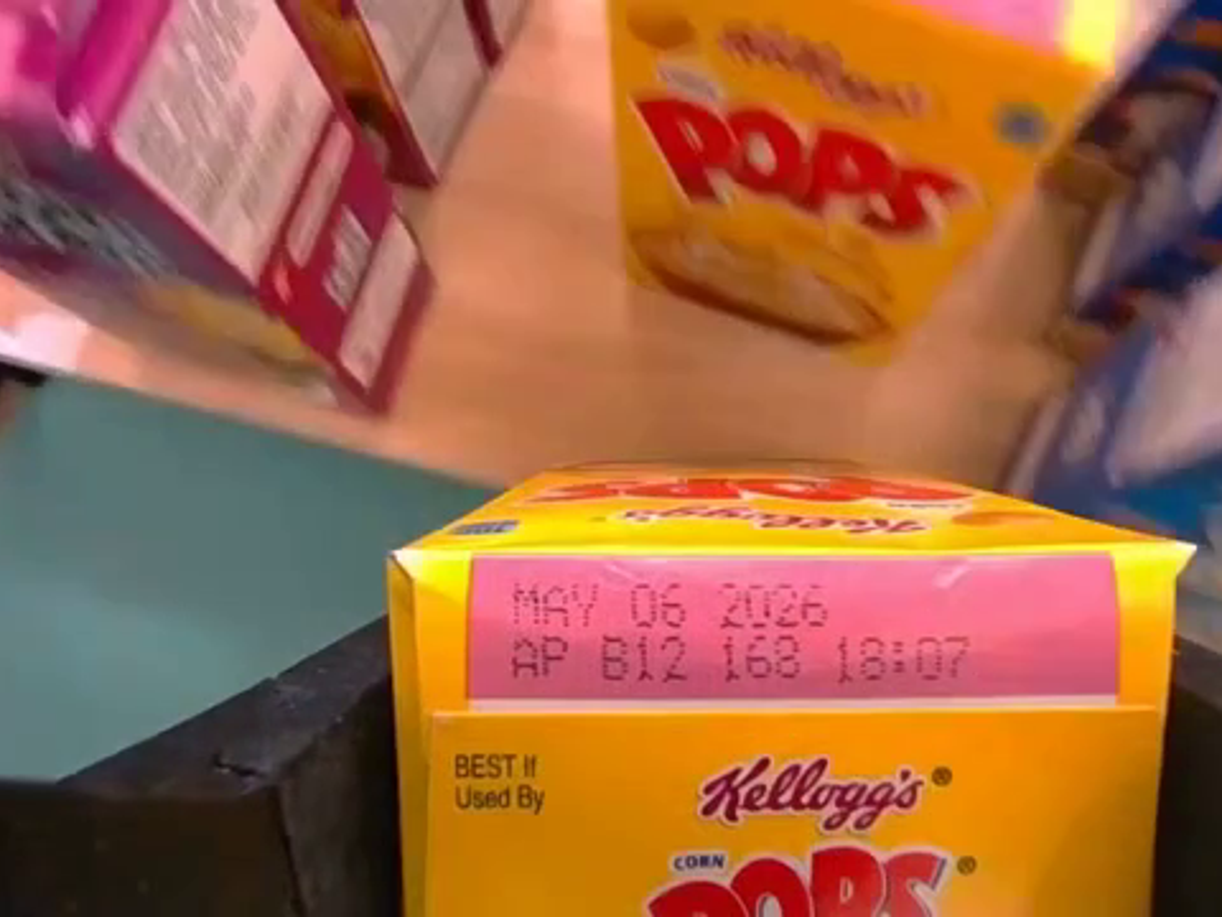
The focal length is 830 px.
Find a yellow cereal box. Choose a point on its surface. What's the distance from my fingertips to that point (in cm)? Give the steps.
Where the fingertips would meet: at (750, 611), depth ≈ 11.0 cm
Yellow cereal box: at (782, 678), depth ≈ 6.6 cm
Ahead = object depth − fingertip depth = 6.6 − 11.0 = -4.4 cm
Right of the fingertips ≈ -0.1 cm
Down from the fingertips ≈ -0.2 cm
Straight-line distance = √(ahead² + right² + down²) = √((-4.4)² + (-0.1)² + (-0.2)²) = 4.4 cm
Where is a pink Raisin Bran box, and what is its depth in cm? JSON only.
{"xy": [115, 138], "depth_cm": 10.2}
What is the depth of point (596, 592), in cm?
6.6
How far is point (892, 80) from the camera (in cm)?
12.0
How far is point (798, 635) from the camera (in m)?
0.066
